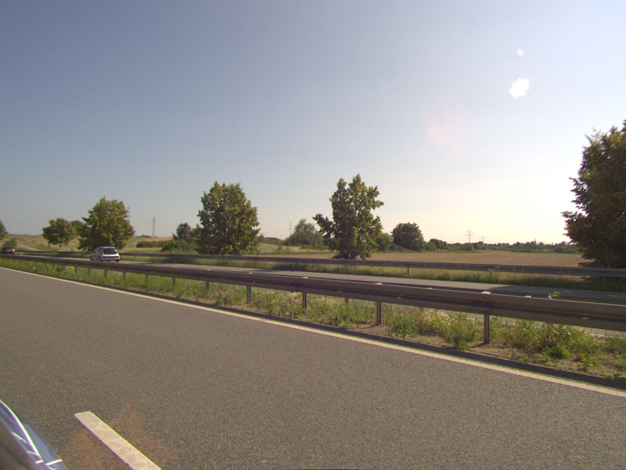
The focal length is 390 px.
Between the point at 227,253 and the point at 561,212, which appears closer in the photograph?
the point at 561,212

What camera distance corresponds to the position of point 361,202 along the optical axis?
26.1 m

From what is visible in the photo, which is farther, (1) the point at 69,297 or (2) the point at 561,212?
(2) the point at 561,212

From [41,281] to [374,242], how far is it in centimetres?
1798

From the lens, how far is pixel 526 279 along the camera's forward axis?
14877 millimetres

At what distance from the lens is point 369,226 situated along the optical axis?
26238 mm

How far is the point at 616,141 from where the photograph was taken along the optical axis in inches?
631

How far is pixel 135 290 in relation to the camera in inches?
502

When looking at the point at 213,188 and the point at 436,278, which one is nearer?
the point at 436,278

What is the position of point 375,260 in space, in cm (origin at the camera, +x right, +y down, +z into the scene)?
(325, 130, 2018)

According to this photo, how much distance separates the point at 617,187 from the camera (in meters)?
14.6

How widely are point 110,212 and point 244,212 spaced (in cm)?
3004

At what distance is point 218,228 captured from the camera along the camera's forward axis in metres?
36.2

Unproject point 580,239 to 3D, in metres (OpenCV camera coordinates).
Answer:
(12.42, 0.21, 17.55)

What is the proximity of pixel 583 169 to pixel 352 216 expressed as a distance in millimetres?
14257

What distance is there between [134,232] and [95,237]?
5437mm

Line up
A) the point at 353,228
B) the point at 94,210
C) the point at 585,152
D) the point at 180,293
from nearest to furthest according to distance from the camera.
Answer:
1. the point at 180,293
2. the point at 585,152
3. the point at 353,228
4. the point at 94,210

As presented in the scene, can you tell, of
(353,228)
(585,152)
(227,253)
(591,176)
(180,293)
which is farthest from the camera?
(227,253)

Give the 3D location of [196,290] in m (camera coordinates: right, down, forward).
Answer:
(-3.66, 1.67, 12.46)

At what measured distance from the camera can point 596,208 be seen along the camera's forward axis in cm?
1578

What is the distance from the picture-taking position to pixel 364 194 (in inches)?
1089

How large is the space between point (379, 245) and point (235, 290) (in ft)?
54.6

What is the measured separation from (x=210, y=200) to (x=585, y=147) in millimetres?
28123
